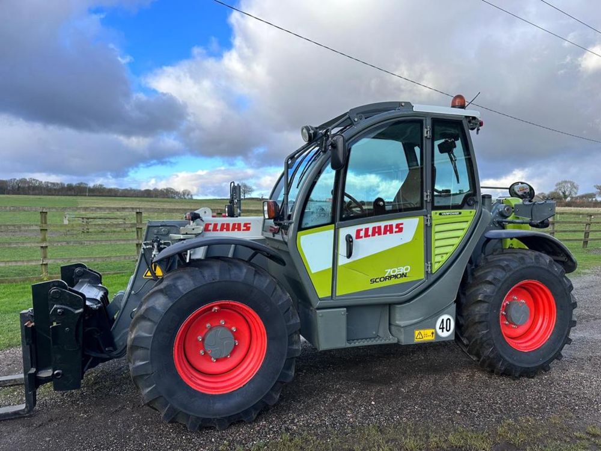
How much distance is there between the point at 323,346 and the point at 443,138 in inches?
89.2

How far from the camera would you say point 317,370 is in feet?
14.1

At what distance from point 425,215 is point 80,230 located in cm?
1028

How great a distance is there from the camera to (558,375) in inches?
165

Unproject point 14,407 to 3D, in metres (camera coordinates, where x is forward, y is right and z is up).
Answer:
(3.37, -2.33, -1.48)

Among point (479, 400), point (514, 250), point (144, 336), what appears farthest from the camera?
point (514, 250)

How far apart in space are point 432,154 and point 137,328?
2.94 metres

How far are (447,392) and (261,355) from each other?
5.86ft

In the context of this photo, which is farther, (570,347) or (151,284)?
(570,347)

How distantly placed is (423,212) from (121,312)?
2909 mm

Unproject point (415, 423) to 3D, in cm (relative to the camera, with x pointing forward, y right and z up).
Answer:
(326, 91, -155)

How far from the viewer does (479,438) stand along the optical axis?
3.04m

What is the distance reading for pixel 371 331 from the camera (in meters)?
3.83

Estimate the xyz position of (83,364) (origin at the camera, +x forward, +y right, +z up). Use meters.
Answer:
(3.38, -1.77, -1.13)

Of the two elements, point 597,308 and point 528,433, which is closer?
point 528,433

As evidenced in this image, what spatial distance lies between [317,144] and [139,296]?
218 centimetres

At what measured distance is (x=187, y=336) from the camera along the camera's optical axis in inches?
129

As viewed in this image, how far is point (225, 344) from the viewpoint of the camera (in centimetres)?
331

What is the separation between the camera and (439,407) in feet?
11.6

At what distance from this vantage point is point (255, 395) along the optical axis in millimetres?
3258

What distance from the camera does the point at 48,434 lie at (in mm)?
3111

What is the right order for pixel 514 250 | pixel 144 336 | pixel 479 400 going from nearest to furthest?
pixel 144 336, pixel 479 400, pixel 514 250

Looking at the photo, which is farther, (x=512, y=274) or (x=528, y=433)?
(x=512, y=274)
